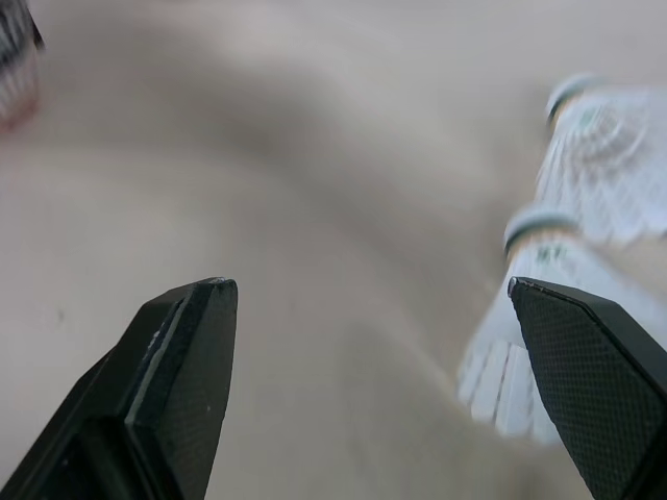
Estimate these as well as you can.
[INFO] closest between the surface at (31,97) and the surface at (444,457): the surface at (444,457)
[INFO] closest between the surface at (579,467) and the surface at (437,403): the surface at (579,467)
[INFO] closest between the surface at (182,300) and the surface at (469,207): the surface at (182,300)
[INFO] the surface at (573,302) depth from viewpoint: 76 mm
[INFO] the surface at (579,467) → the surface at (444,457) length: 43 mm
